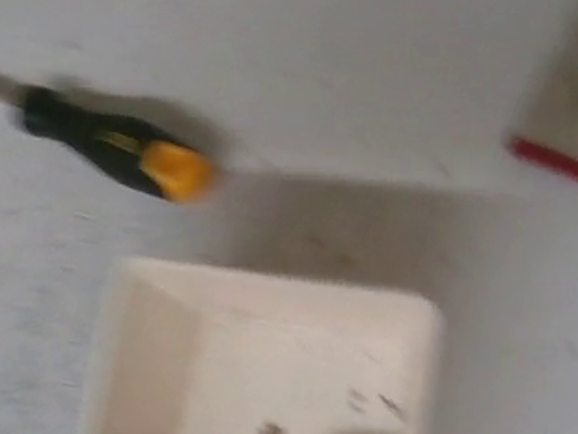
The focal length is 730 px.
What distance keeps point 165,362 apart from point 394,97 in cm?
14.6

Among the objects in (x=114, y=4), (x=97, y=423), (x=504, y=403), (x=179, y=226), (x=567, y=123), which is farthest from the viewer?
(x=114, y=4)

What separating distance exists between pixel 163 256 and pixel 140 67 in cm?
9.0

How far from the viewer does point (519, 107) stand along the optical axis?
0.994 feet

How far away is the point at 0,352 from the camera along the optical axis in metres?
0.319

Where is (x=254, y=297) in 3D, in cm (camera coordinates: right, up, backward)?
(-1.3, -3.0, -26.4)

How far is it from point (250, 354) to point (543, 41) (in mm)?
179

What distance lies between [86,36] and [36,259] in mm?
111

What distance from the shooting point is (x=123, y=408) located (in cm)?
25.0

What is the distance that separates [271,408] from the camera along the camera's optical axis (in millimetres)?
289

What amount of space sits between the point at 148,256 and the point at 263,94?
0.088 metres

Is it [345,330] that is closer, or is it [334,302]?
[334,302]

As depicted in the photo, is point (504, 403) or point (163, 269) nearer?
point (163, 269)

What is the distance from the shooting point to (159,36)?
0.346 meters

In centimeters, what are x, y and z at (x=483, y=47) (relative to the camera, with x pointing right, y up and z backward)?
(8.2, 7.1, -31.3)

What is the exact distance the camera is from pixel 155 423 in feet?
0.903

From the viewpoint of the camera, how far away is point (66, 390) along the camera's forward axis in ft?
1.011

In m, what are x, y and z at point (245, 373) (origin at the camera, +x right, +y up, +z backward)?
(-0.018, -0.065, -0.295)

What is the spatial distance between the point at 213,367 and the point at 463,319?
0.104 m

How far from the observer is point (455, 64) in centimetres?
31.3

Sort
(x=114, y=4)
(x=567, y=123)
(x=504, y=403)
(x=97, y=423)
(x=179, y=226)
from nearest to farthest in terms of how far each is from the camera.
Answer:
1. (x=97, y=423)
2. (x=504, y=403)
3. (x=567, y=123)
4. (x=179, y=226)
5. (x=114, y=4)

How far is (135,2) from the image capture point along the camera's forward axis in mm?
354

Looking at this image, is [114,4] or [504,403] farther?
[114,4]
